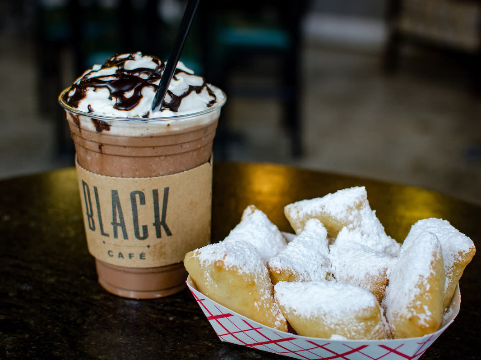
The estimate for the length of the iced coffee drink is 14.7cm.
Going straight from the whipped cream @ column 140, row 89 to the iced coffee drink @ column 143, row 170 covers 4.8cm.
Comparing the beignet @ column 330, row 310 with the whipped cream by longest dimension, the larger is the whipped cream.
